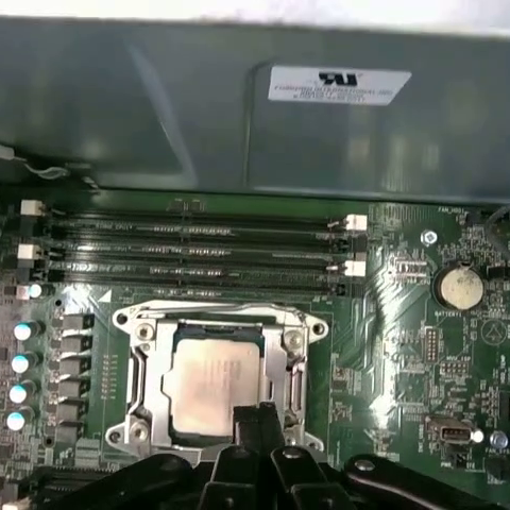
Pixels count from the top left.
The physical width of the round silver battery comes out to 23 mm.
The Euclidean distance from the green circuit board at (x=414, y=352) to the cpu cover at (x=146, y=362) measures 128 mm.
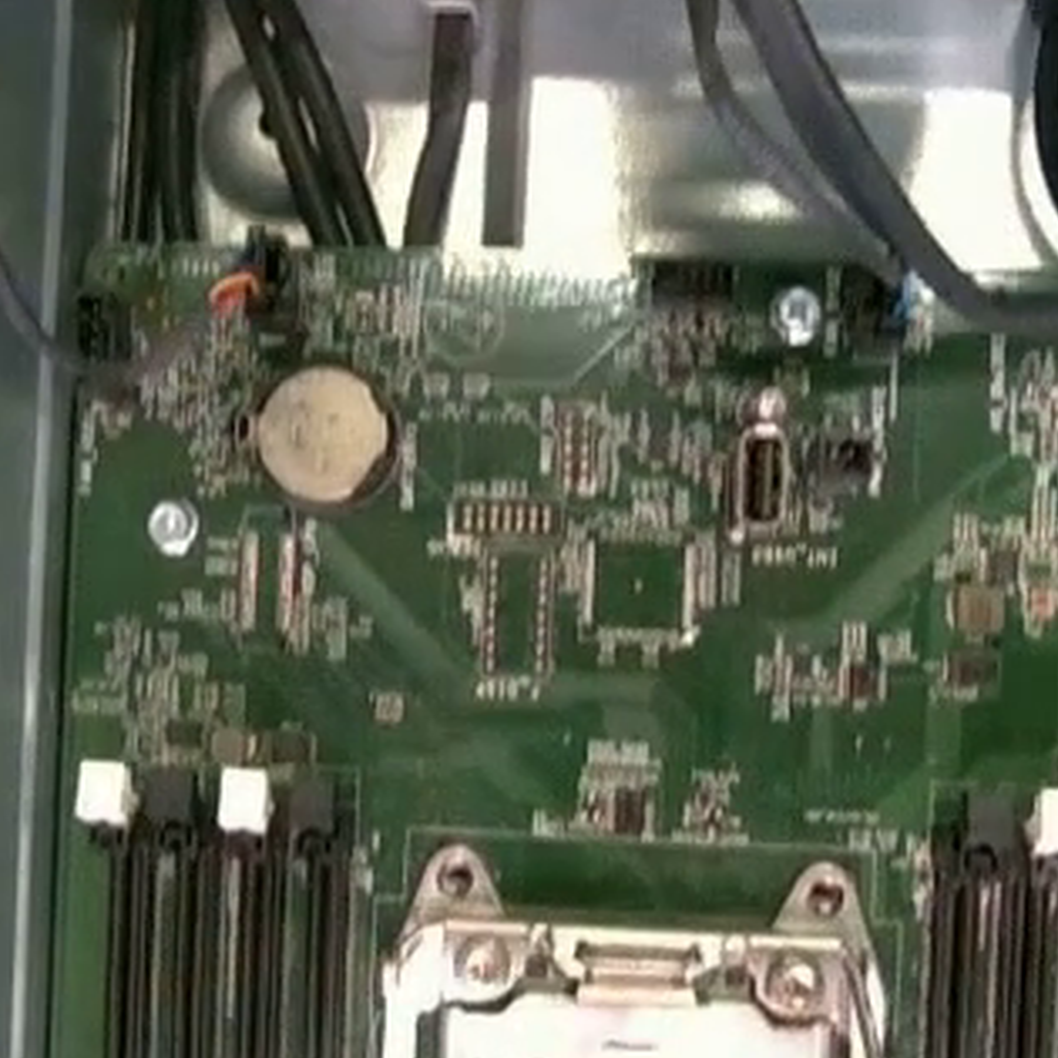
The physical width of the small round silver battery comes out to 21 mm.
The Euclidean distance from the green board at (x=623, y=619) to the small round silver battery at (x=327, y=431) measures 53 mm.
